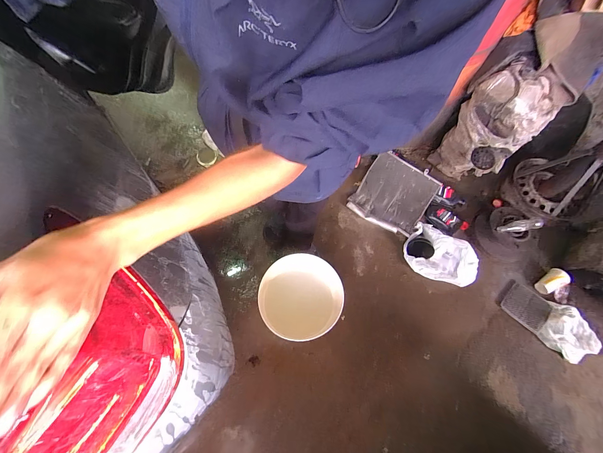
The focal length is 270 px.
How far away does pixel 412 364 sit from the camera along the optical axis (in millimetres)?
1155

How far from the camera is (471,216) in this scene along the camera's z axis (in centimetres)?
139.0

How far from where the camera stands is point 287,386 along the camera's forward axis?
1.10 meters

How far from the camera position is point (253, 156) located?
1.121ft

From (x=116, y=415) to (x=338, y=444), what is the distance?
1.01 metres

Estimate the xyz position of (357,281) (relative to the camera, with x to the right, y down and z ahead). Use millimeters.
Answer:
(278, 271, 1305)

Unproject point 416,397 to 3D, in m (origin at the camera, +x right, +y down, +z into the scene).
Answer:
(0.476, 0.712, 1.103)

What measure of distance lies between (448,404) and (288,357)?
679mm

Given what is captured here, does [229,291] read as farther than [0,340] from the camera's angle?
Yes

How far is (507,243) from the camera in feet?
4.06

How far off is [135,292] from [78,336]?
11.7 cm

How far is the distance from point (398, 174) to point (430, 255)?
46.7 cm

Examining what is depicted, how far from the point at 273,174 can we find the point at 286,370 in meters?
1.04

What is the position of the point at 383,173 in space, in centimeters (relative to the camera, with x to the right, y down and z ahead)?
(45.4, -29.1, 146.2)

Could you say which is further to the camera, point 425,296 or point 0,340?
point 425,296

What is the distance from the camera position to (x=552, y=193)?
1.19m

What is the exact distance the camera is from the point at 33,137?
1.196 feet

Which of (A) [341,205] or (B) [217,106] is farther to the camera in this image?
(A) [341,205]

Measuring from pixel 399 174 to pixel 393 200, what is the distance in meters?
0.15

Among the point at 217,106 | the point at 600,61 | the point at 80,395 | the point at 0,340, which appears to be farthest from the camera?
the point at 600,61

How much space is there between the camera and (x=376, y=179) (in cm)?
146.2

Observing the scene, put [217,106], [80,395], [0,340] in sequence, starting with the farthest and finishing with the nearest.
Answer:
[217,106] → [80,395] → [0,340]

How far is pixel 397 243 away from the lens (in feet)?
4.49
